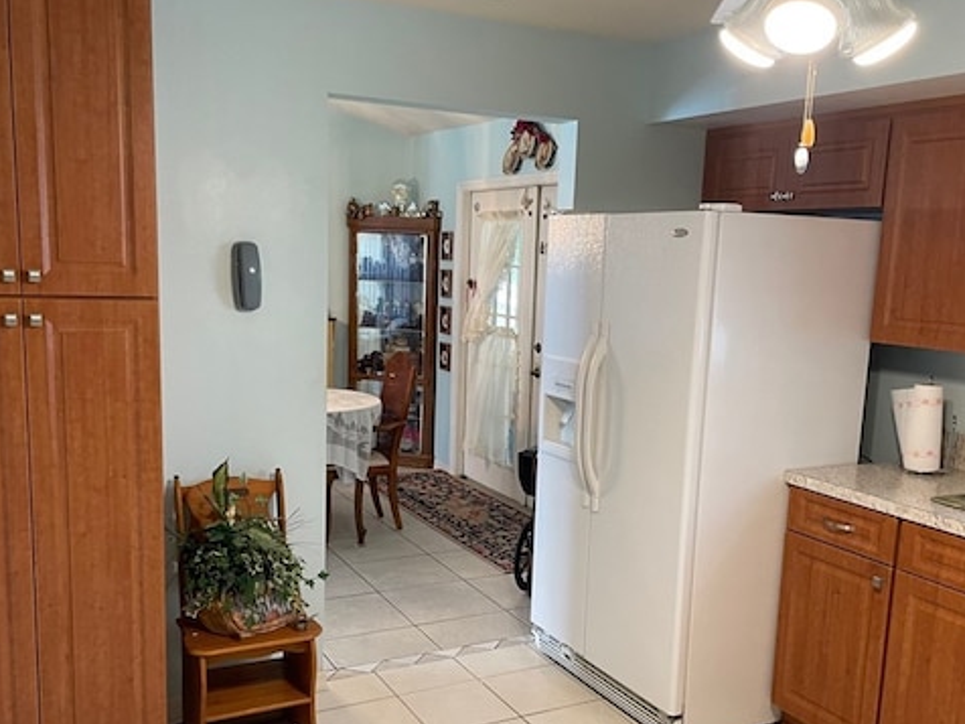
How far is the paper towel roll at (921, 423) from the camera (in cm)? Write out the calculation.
Edge pixels: (916, 383), (922, 474)
Physical size across the line of sight ~ 29.2 cm
Apparent size = sqrt((922 - 916)**2 + (474 - 383)**2) = 91 px
Focal length ~ 970 px
Distance from the camera = focal length * physical size / apparent size = 970 * 29.2 / 91 = 311.3 cm
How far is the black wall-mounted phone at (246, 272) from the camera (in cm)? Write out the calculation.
Edge pixels: (245, 240), (247, 312)
Physical size across the line of sight ~ 22.2 cm
Apparent size = sqrt((247 - 245)**2 + (312 - 240)**2) = 72 px
Distance from the camera = focal length * physical size / apparent size = 970 * 22.2 / 72 = 299.1 cm
